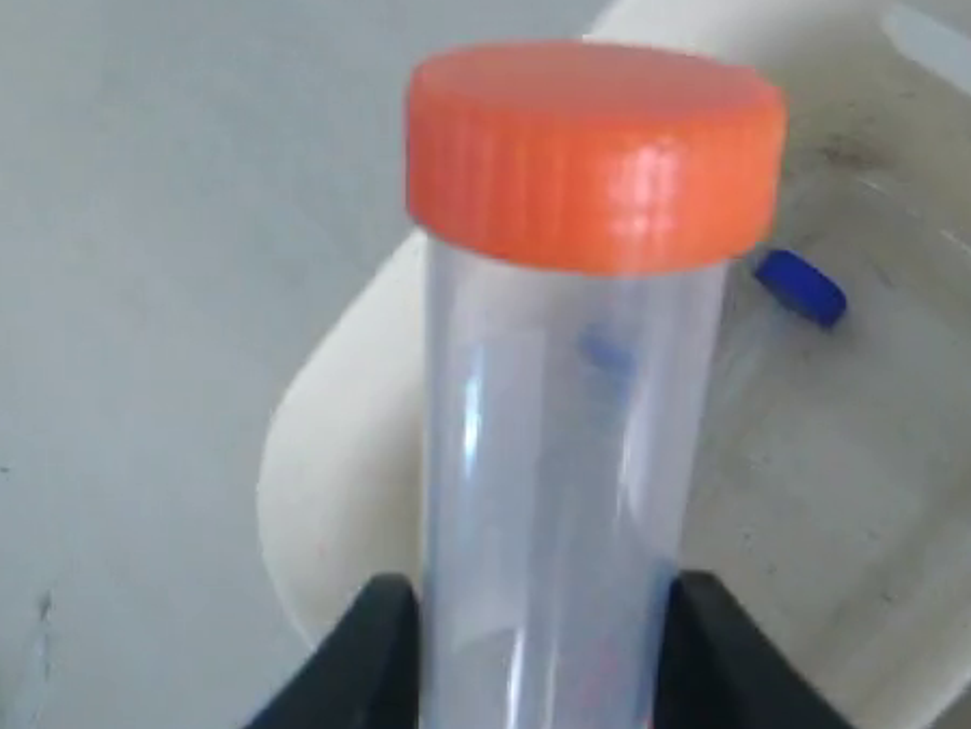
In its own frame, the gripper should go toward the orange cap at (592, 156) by 4 millimeters to the right and 59 millimeters up.
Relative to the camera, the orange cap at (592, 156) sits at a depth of 80 millimeters.
